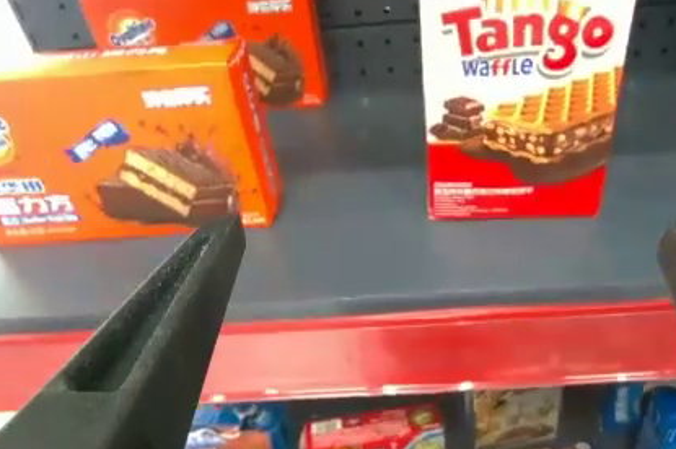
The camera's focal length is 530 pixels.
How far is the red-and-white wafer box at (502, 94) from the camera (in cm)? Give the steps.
True size ≈ 9.7 cm
Edge pixels: (424, 94), (618, 94)
Apparent size = 618 - 424 = 194 px
Distance = focal length * true size / apparent size = 530 * 9.7 / 194 = 26.5 cm
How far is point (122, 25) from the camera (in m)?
0.43
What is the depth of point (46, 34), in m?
0.47
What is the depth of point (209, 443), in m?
0.60
